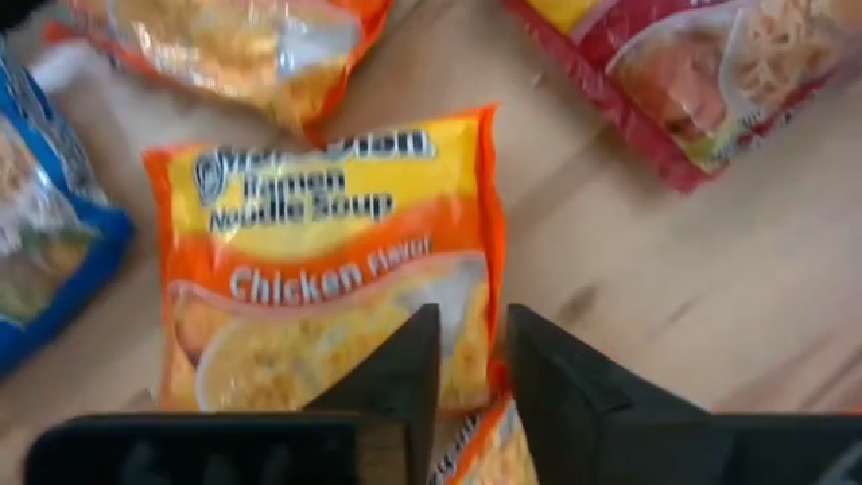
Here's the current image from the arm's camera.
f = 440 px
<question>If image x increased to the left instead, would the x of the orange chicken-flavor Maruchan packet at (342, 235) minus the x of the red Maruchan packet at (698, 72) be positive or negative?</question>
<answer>positive</answer>
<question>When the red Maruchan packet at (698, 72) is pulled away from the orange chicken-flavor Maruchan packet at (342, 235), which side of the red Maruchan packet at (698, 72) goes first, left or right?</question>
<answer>right</answer>
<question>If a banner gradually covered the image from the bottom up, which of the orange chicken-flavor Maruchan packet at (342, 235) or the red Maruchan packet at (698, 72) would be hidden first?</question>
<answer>the orange chicken-flavor Maruchan packet</answer>
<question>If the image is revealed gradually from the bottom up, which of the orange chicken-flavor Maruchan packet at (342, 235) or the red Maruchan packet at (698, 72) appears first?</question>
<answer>the orange chicken-flavor Maruchan packet</answer>
